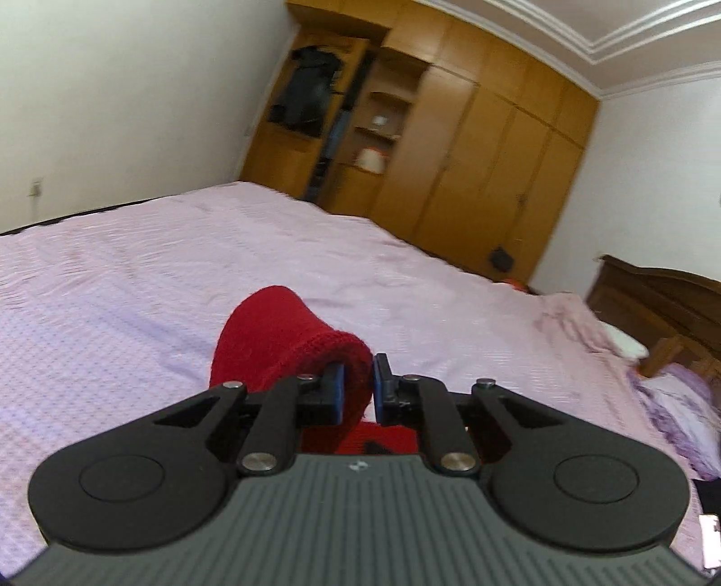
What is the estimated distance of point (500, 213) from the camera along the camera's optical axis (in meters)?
2.69

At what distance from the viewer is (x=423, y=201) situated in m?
2.71

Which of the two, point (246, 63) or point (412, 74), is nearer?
point (246, 63)

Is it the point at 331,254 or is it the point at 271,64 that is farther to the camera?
the point at 271,64

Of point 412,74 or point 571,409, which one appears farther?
point 412,74

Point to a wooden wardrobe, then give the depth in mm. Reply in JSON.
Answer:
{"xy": [451, 149], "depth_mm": 2556}

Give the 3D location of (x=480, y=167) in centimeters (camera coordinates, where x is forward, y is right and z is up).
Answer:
(257.9, 99.6, 102.6)

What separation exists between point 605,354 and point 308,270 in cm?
115.1

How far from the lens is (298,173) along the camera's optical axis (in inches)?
116.94

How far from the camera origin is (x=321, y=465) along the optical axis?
0.199ft

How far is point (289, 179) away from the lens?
3.00m

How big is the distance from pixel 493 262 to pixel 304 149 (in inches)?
78.16

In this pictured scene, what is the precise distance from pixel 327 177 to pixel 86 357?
3023 mm

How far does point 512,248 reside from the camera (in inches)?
108.86

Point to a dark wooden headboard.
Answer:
(659,297)

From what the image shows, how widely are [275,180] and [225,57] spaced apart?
1.33m

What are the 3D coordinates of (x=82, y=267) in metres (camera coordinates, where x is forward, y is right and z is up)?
(0.394, -0.437, 0.036)

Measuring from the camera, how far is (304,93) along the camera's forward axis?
2555 mm

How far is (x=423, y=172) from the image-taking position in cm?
264.3
